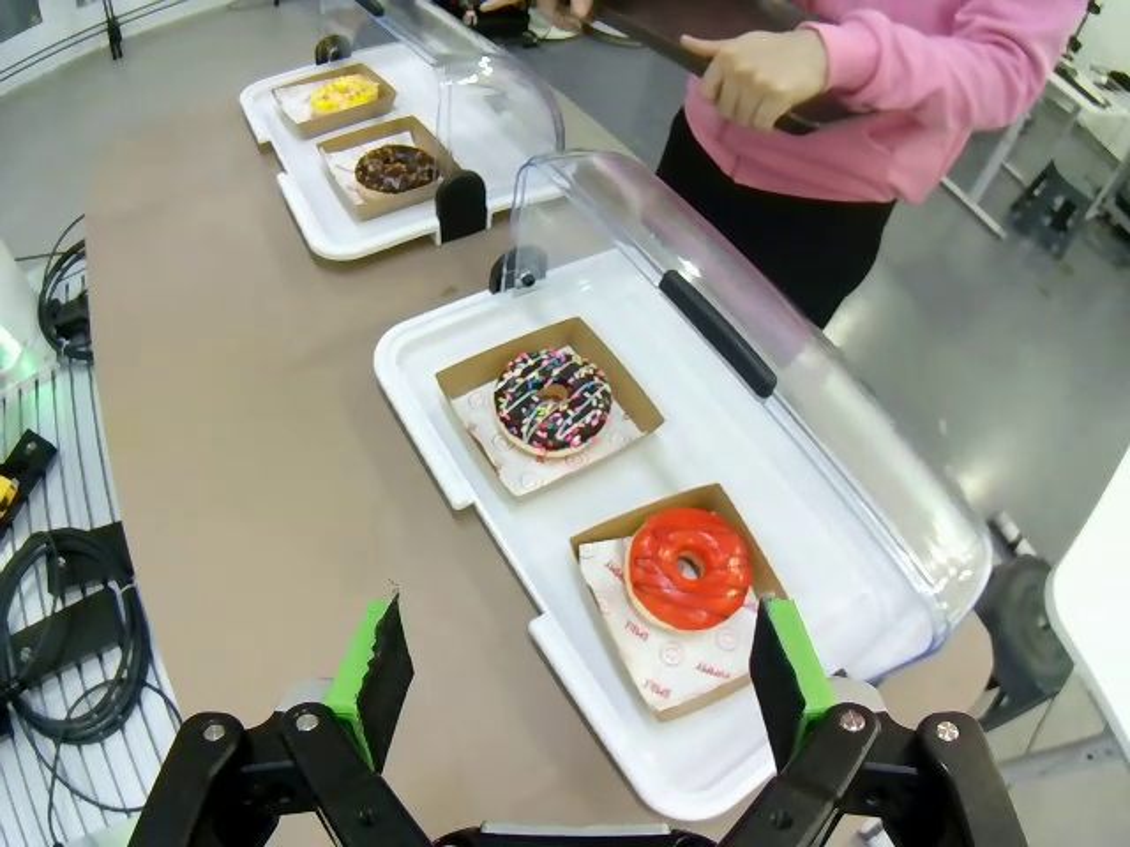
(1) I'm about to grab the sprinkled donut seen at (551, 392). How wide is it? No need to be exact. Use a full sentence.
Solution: The width of the sprinkled donut seen at (551, 392) is 9 cm.
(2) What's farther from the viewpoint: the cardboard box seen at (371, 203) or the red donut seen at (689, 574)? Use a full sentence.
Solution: In terms of distance to the camera, between the cardboard box seen at (371, 203) and the red donut seen at (689, 574) the larger belongs to the cardboard box.
